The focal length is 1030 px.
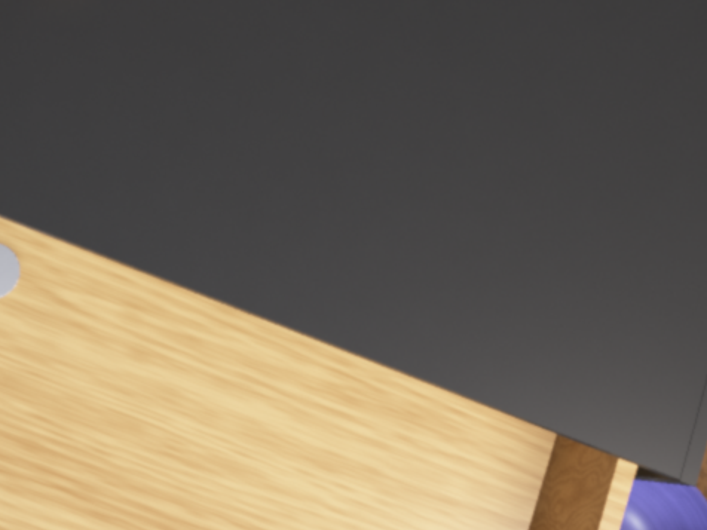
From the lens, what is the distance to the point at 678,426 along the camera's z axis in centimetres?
39.9

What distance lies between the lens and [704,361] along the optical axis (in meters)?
0.41

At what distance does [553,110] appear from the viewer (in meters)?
0.41

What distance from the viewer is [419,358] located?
0.38 m

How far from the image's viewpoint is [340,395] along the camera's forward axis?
457mm

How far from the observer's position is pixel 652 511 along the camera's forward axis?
0.85 meters
